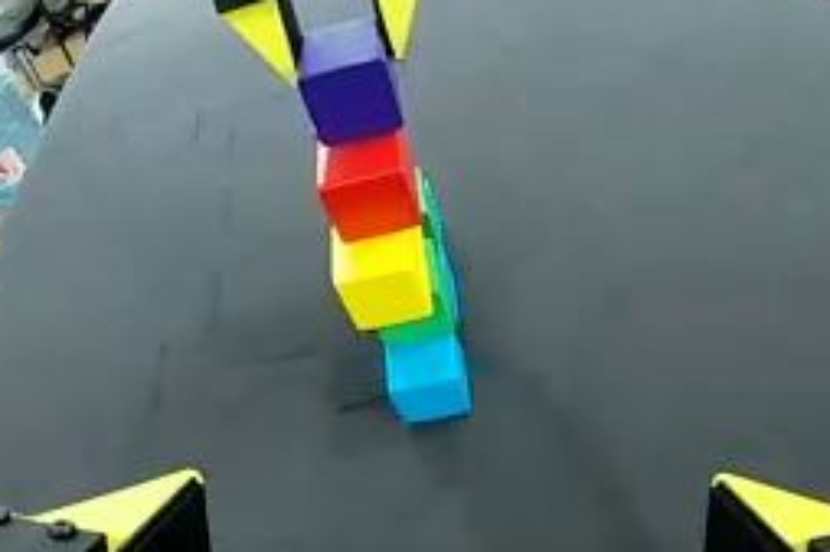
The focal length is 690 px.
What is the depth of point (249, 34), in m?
0.224
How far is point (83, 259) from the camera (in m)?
0.421
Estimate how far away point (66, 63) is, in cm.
214.7
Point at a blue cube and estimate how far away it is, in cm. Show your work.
Location: (426, 367)
Edges: (387, 387), (464, 374)
Span in pixels = √((464 − 387)² + (387 − 374)²) = 78 px
Actual span ≈ 3.2 cm
Distance from the camera = focal length × actual span / span in pixels = 690 × 3.2 / 78 = 28.3 cm
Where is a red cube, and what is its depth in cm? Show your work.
Location: (367, 178)
Edges: (322, 196), (416, 179)
Span in pixels = √((416 − 322)² + (196 − 179)²) = 96 px
Actual span ≈ 3.3 cm
Distance from the camera = focal length × actual span / span in pixels = 690 × 3.3 / 96 = 23.7 cm
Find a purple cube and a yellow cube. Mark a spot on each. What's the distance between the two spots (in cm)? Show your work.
Purple cube: at (344, 70), depth ≈ 22.4 cm
Yellow cube: at (380, 276), depth ≈ 24.4 cm
Difference across the image ≈ 7.0 cm
Depth difference = 24.4 − 22.4 = 2.0 cm
Total distance = √(difference across the image² + depth difference²) = √(7.0² + 2.0²) = 7.3 cm
